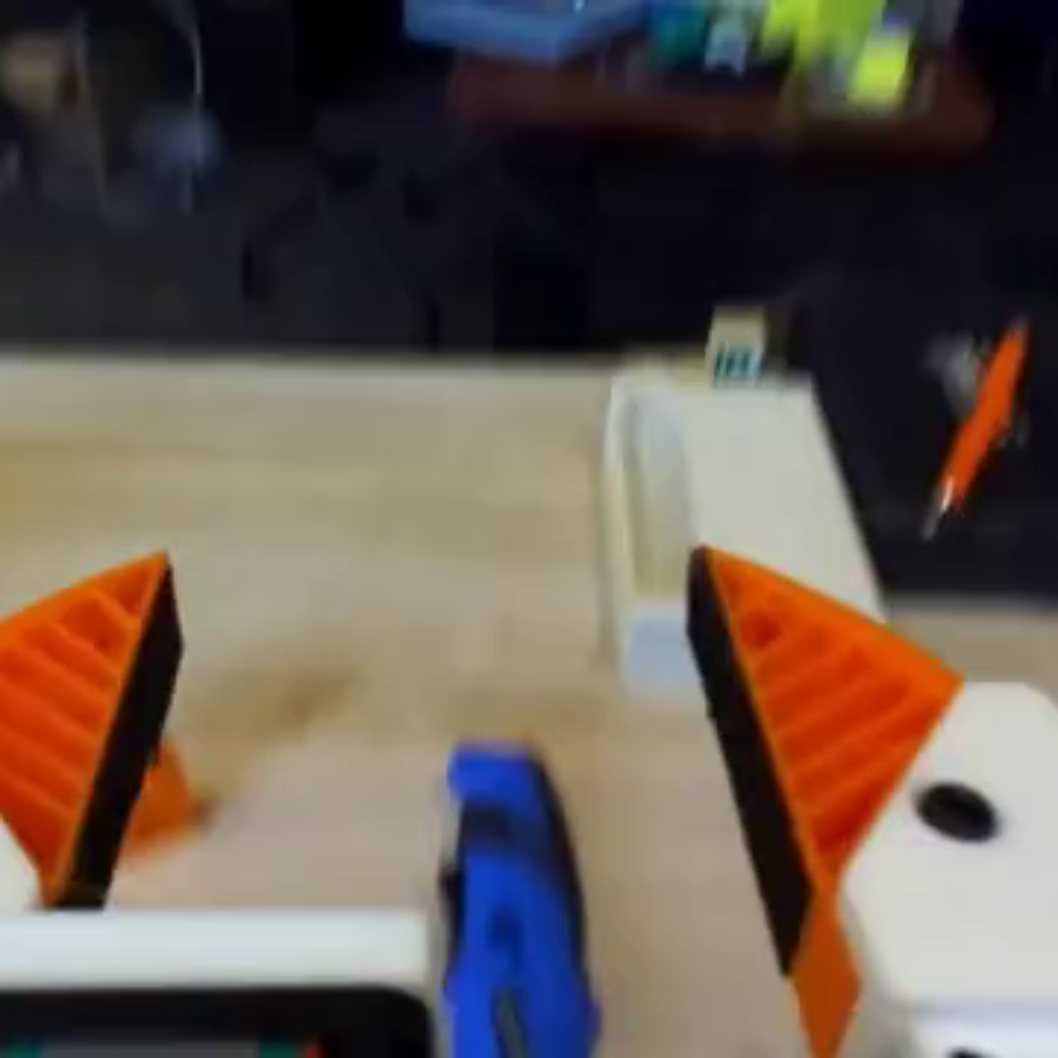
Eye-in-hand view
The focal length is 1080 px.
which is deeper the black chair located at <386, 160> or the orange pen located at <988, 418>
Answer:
the black chair
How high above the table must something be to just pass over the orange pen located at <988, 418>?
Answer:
7.5cm
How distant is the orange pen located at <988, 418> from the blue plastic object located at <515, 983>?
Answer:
37.9cm
